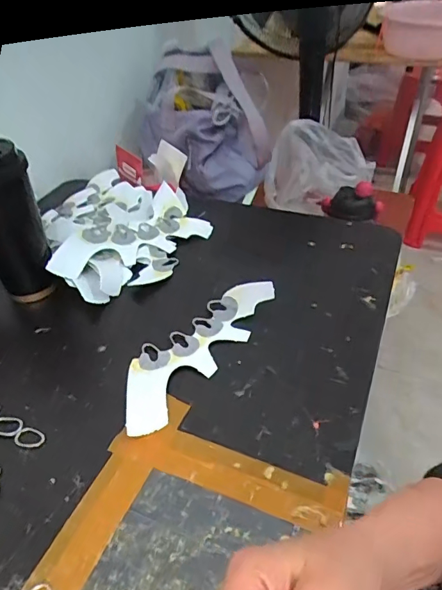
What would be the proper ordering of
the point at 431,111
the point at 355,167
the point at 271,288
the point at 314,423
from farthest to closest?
1. the point at 431,111
2. the point at 355,167
3. the point at 271,288
4. the point at 314,423

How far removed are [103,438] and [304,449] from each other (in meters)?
0.187

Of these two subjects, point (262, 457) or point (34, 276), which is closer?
point (262, 457)

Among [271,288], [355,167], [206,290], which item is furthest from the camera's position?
[355,167]

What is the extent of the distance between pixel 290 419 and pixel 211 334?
14.0 centimetres

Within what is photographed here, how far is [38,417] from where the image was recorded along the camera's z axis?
0.453 meters

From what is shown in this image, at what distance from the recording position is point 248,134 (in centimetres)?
97.0

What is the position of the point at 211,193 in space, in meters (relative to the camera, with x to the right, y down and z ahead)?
(-0.021, -0.216, 0.971)

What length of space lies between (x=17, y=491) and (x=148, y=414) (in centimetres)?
12.8

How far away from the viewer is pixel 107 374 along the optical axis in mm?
487

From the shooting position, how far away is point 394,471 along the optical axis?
1195 millimetres

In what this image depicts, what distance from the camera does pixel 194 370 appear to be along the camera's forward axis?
48.8 cm

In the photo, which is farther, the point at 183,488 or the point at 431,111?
the point at 431,111

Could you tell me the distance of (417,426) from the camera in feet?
3.857

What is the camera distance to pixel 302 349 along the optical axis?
50.5 cm

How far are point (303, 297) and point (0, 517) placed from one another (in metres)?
0.388

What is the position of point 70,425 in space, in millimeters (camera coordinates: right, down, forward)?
(-147, 127, 444)

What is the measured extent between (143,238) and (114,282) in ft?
0.307

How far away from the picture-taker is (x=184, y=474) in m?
0.399

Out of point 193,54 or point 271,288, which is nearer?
point 271,288

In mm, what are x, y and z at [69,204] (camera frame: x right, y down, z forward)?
(-259, -155, 780)

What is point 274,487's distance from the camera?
38.5cm

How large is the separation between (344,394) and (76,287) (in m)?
0.346
